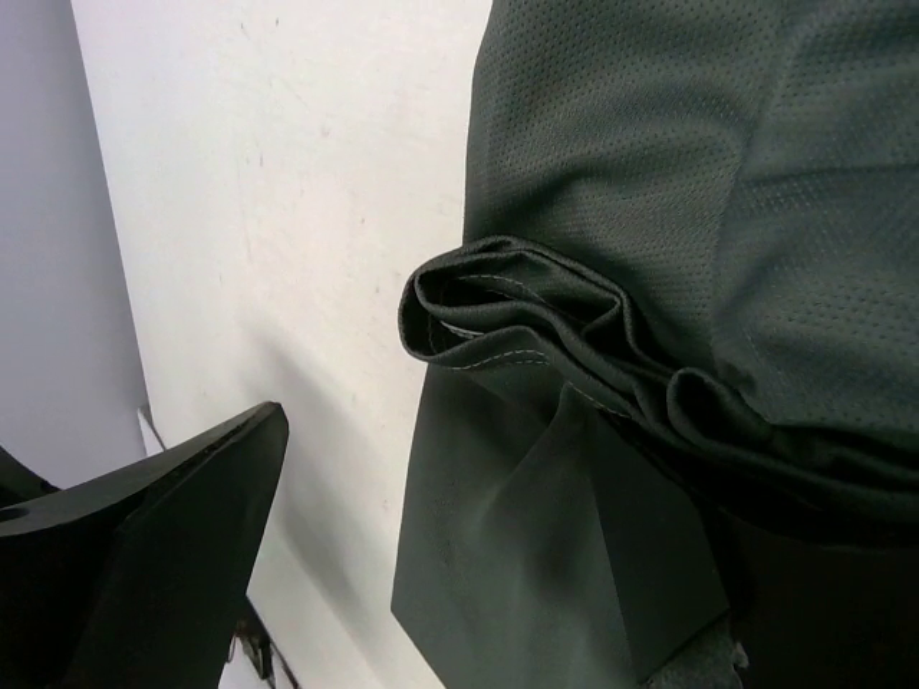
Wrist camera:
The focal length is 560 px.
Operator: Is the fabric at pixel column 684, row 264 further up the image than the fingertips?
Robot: Yep
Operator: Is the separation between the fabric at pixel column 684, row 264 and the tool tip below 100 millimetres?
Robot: Yep
